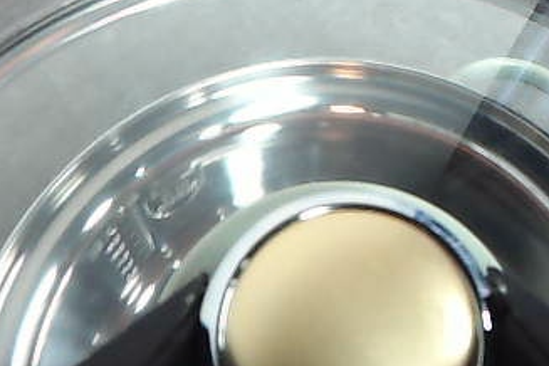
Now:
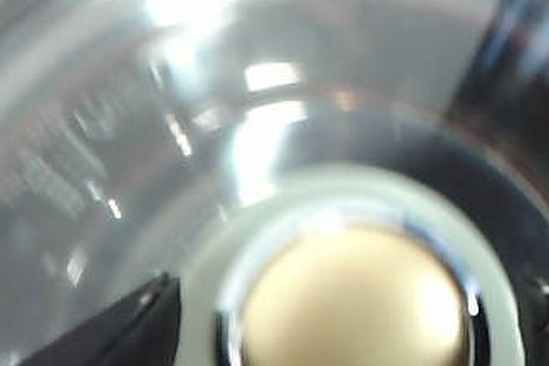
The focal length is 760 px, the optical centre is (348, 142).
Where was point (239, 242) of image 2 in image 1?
moved
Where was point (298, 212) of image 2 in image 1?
moved
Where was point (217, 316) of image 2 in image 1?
moved
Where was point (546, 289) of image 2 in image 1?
on the gripper
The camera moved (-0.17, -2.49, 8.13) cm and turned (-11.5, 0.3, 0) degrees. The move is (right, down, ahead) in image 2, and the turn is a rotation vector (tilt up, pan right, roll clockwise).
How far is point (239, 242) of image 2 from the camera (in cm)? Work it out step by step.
Same point in image 1: it moved, so can't triangulate
Depth by eye ~ 12.9 cm
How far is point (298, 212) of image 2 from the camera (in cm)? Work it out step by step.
Same point in image 1: it moved, so can't triangulate
Depth by eye ~ 12.8 cm
